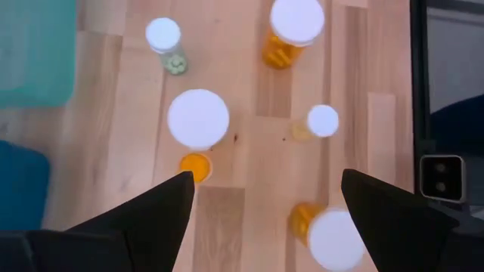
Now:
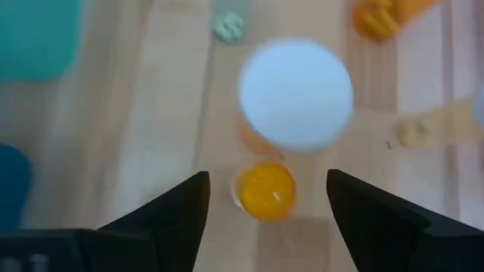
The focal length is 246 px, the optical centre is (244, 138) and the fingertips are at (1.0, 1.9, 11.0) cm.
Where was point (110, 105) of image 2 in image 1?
[98, 120]
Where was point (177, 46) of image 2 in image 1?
[140, 78]
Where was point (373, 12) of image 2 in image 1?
[274, 52]
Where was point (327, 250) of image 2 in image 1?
[241, 208]
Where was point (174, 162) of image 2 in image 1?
[142, 157]
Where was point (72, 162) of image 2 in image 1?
[76, 159]
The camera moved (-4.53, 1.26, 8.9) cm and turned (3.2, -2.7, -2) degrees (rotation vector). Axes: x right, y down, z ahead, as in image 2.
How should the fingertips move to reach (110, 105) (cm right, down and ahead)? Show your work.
Same point in image 1: (98, 120)
Lens distortion: small
Corrected for the turn = (98, 120) rotated by (-3.2, 2.7, 2) degrees = (114, 129)
Disparity in y = 129 - 105 = 24 px
Pixels from centre = 129 - 138 = -9 px
Depth = (focal length * move down - pixels from centre * move ahead) / disparity = (246 * 1.26 - (-9) * 8.9) / 24 = (309.96 - (-80.1)) / 24 = 390.06 / 24 = 16.3 cm
Right of the camera = (x - centre x) * depth / focal length = (110 - 244) * 16.3 / 246 = -8.9 cm
Down from the camera = (y - centre y) * depth / focal length = (105 - 138) * 16.3 / 246 = -2.2 cm
Offset = (right, down, depth) - fingertips = (-8.9, -2.2, 16.3) - (1.0, 1.9, 11.0) = (-9.9, -4.1, 5.3) cm
Between the fingers? no
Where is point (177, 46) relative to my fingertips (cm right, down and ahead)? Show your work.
Same point in image 1: (140, 78)
Lens distortion: small
Corrected for the turn = (140, 78) rotated by (-3.2, 2.7, 2) degrees = (156, 90)
Disparity in y = 90 - 46 = 44 px
Pixels from centre = 90 - 138 = -48 px
Depth = (focal length * move down - pixels from centre * move ahead) / disparity = (246 * 1.26 - (-48) * 8.9) / 44 = (309.96 - (-427.2)) / 44 = 737.16 / 44 = 16.8 cm
Right of the camera = (x - centre x) * depth / focal length = (177 - 244) * 16.8 / 246 = -4.6 cm
Down from the camera = (y - centre y) * depth / focal length = (46 - 138) * 16.8 / 246 = -6.3 cm
Offset = (right, down, depth) - fingertips = (-4.6, -6.3, 16.8) - (1.0, 1.9, 11.0) = (-5.6, -8.2, 5.8) cm
Between the fingers? no
